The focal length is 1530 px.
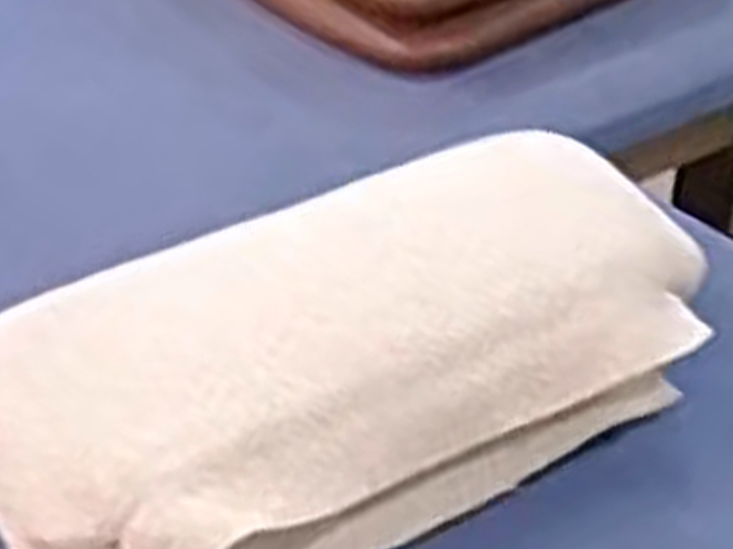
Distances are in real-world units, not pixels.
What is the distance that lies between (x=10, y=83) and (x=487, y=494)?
645 mm

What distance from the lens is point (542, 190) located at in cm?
96.5

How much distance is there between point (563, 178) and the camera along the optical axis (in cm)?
97.2

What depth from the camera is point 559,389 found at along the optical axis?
0.898 m

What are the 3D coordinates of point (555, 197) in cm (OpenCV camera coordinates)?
(12.0, -4.8, 96.2)

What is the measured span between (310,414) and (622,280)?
0.216 metres

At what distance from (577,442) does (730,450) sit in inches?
3.86

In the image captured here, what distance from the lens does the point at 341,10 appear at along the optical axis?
1.276 metres

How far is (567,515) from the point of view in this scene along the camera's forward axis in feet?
3.012

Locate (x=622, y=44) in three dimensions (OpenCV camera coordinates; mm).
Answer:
(222, -198, 1308)

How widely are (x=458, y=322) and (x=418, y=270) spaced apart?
4.8cm

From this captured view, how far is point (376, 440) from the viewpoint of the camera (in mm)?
844

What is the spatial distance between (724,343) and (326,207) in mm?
275

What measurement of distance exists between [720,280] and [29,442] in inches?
18.73

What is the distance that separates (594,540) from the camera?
906 millimetres

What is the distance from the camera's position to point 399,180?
100.9cm

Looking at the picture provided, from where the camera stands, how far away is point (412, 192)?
3.248 ft

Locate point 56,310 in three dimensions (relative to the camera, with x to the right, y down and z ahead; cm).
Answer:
(-18.3, 2.1, 91.1)
